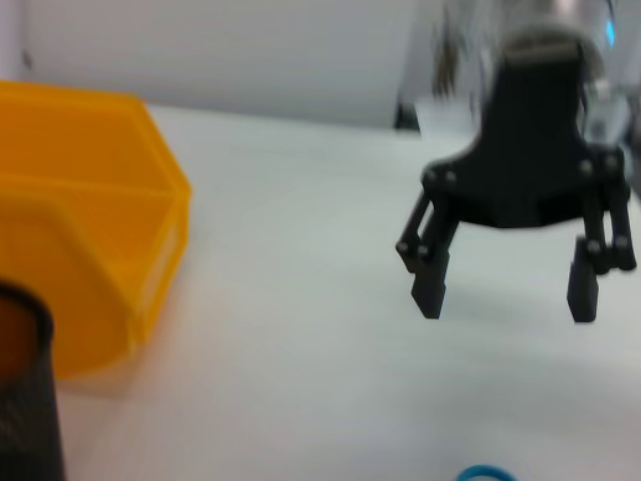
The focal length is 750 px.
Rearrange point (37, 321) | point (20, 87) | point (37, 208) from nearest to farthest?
point (37, 321) → point (37, 208) → point (20, 87)

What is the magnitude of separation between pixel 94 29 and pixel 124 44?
0.108 ft

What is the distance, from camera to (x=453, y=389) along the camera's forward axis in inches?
17.09

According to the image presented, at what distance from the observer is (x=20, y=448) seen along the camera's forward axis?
0.918 feet

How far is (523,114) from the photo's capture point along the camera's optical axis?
36.2 centimetres

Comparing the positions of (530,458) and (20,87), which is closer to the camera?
(530,458)

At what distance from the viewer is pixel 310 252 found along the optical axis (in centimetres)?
55.2

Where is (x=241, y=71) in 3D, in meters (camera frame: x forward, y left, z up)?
(0.797, 0.084, 0.179)

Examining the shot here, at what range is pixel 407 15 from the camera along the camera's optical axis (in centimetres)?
76.5

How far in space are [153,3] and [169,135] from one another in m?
0.153

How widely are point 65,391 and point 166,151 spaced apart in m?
0.162

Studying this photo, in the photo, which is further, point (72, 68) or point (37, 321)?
point (72, 68)

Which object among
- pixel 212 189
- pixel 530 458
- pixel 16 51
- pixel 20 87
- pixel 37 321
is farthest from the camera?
pixel 16 51

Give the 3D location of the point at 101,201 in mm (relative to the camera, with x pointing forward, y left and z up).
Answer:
(483, 141, 25)

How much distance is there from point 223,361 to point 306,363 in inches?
1.91

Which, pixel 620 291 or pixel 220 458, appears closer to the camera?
pixel 220 458

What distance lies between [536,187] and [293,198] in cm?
29.5

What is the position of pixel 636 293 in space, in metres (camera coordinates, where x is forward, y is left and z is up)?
(0.546, -0.224, -0.037)

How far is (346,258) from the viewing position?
1.804ft

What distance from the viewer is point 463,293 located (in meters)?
0.524

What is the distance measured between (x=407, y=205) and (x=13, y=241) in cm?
35.3

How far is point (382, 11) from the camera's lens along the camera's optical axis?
763 millimetres

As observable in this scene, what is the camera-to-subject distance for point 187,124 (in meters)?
0.746
